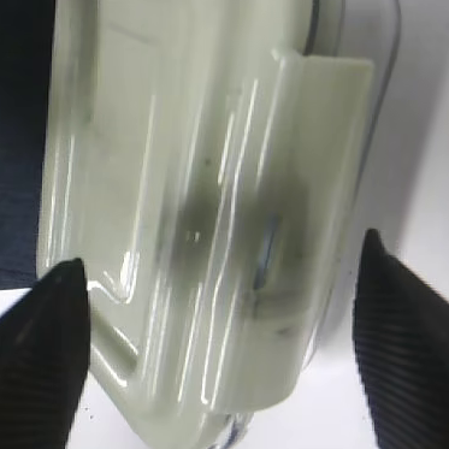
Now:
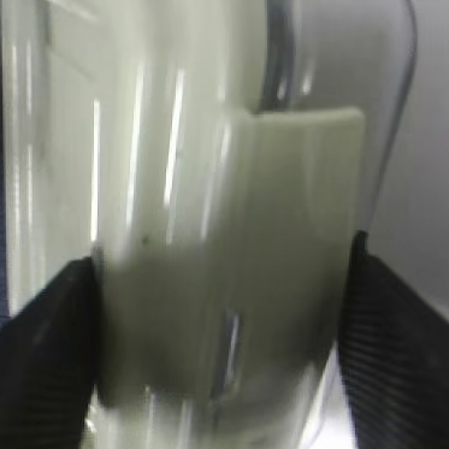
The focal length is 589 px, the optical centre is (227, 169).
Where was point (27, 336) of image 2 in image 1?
on the gripper
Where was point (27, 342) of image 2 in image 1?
on the gripper
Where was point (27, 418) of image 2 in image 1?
on the gripper
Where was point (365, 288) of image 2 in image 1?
on the gripper
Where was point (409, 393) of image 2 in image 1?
on the gripper
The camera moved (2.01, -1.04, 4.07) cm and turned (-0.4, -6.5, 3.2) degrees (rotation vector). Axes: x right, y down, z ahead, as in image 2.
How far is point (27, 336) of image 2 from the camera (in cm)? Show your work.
Match in image 1: it moves with the camera, so can't triangulate
Depth ≈ 8.6 cm
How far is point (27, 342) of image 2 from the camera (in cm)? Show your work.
Match in image 1: it moves with the camera, so can't triangulate
Depth ≈ 8.4 cm
